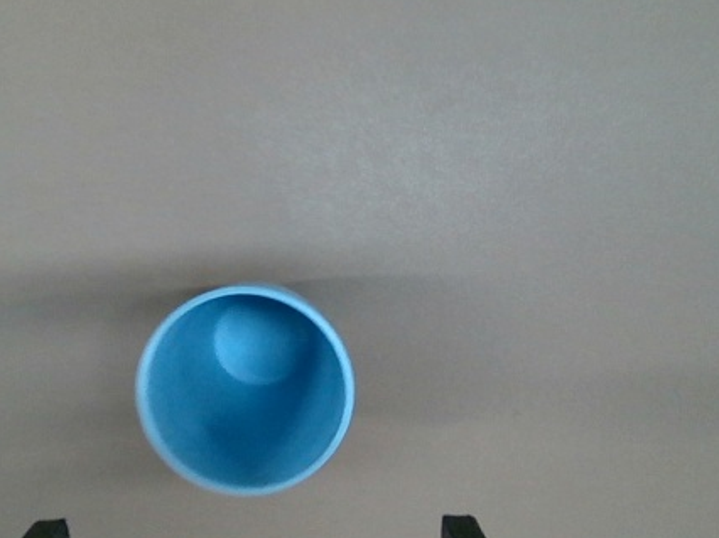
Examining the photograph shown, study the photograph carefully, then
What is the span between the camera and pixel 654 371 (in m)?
0.37

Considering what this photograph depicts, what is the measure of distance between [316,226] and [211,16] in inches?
4.72

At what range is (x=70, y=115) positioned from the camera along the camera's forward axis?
12.92 inches

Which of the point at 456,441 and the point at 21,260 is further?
the point at 456,441

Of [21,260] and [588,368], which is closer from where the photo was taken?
[21,260]

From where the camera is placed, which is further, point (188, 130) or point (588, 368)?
point (588, 368)

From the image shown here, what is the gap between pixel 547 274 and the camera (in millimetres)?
359

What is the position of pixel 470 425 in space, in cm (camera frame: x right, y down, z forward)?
(6.0, 8.6, 36.2)

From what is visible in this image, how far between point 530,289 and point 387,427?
0.11m

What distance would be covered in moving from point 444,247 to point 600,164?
0.09 metres

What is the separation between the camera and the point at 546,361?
36.3cm

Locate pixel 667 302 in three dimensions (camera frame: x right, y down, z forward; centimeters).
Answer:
(16.5, 1.9, 36.6)

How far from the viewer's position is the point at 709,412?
0.37 m

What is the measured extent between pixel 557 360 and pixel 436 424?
0.07 m

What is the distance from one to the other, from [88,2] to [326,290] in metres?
0.19

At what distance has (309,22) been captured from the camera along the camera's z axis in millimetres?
337

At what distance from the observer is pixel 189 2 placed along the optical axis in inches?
12.98

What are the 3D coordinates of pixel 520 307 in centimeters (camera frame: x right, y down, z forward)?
(8.6, 2.1, 35.9)

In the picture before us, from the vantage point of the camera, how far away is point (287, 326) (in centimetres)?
34.7

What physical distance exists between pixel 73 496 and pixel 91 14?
25.8cm

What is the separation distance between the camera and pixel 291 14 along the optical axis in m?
0.34
